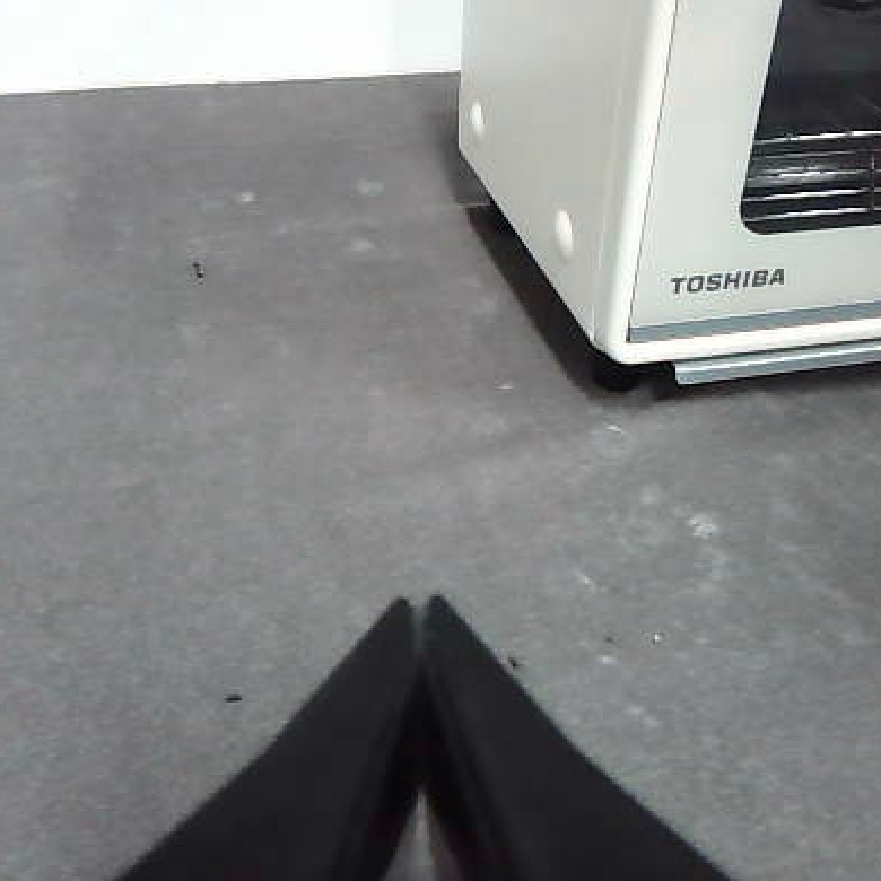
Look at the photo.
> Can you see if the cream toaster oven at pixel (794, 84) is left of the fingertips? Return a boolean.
False
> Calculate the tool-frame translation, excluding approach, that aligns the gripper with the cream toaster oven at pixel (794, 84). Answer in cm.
11.1 centimetres to the right; 4.5 centimetres up
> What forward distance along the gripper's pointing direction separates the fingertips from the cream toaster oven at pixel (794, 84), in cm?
21.7 centimetres
